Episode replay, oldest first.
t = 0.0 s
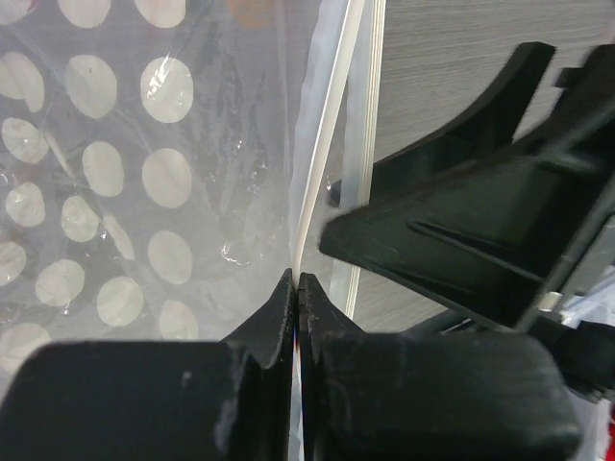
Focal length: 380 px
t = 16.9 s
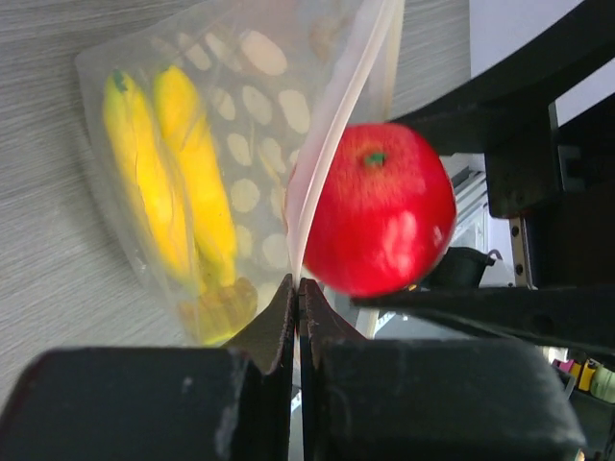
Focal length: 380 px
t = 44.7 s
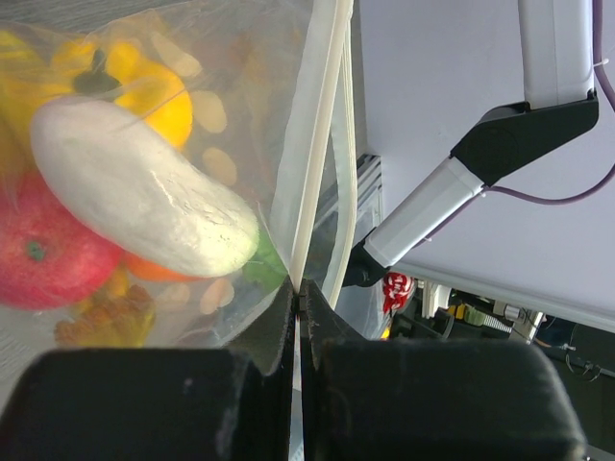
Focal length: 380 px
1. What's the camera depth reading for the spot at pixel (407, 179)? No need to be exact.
about 84 cm
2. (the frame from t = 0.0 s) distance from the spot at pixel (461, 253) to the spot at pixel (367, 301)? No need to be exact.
about 27 cm
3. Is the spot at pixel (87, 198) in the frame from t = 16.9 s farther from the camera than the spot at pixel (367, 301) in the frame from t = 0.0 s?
no
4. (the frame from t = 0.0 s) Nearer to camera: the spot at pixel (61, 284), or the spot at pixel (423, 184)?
the spot at pixel (423, 184)
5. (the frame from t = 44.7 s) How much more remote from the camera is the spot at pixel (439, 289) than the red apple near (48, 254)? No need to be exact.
about 129 cm
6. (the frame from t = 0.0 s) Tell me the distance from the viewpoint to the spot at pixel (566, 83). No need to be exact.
about 16 cm
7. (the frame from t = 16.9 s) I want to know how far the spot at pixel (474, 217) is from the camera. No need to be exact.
about 79 cm
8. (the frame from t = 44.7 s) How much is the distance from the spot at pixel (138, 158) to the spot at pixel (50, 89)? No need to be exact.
about 9 cm
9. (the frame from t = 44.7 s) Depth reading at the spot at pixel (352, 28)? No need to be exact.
about 64 cm
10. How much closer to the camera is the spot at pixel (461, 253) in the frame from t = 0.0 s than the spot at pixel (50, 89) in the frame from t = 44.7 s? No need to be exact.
4 cm
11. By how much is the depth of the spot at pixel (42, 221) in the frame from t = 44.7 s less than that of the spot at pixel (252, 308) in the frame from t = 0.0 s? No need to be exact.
17 cm
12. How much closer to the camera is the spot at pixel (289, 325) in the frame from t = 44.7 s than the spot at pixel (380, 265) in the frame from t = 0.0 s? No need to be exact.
6 cm
